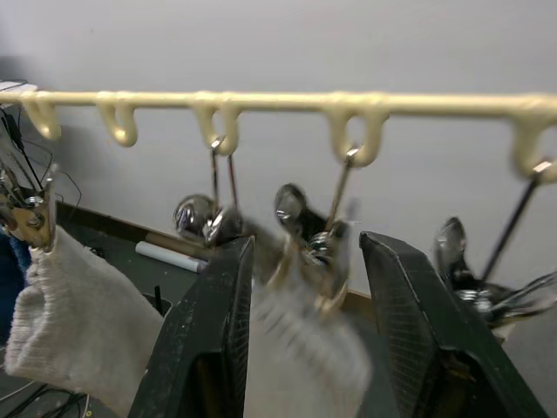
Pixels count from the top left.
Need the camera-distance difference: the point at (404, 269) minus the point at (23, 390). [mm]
-772
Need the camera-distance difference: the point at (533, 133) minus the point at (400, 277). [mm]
46
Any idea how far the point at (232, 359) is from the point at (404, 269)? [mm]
42
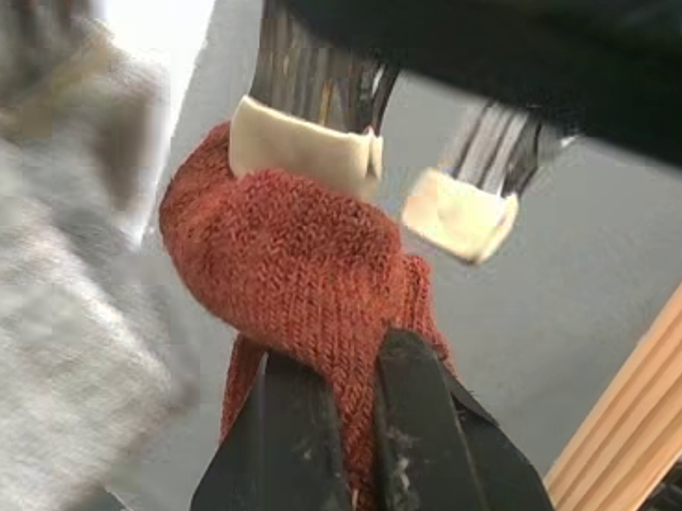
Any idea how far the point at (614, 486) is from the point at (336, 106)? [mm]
342
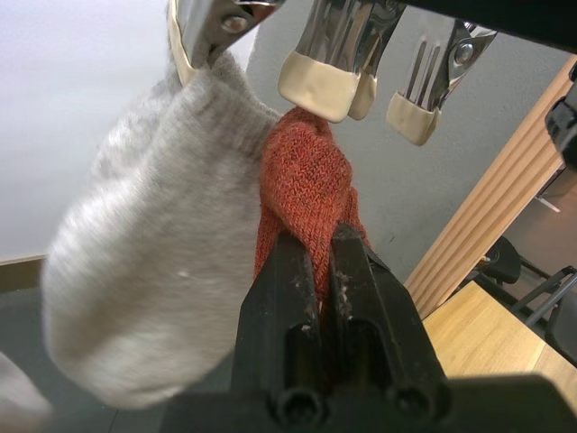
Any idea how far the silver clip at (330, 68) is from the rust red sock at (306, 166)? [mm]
32
